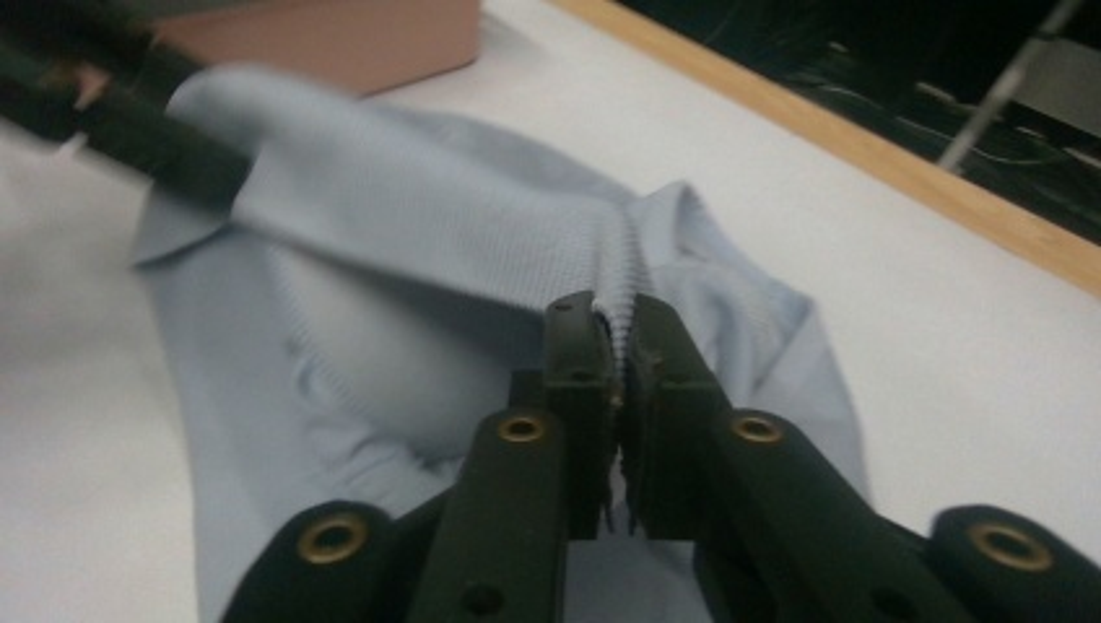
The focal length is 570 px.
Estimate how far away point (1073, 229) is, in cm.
140.3
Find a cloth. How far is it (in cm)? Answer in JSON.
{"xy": [354, 294], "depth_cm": 17.7}
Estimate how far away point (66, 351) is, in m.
0.228
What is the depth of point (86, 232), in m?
0.271
